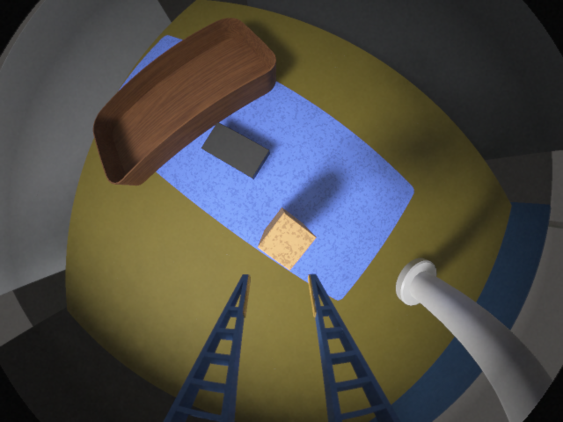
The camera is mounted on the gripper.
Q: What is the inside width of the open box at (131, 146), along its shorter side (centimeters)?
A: 15.2
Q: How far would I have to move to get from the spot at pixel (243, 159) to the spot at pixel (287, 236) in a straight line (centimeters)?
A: 13.2
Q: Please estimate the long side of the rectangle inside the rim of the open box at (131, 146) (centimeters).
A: 30.7
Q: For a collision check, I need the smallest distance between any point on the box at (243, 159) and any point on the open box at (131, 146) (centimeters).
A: 0.9
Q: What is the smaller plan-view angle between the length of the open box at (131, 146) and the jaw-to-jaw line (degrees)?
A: 33
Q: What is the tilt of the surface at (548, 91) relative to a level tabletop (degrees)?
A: 90
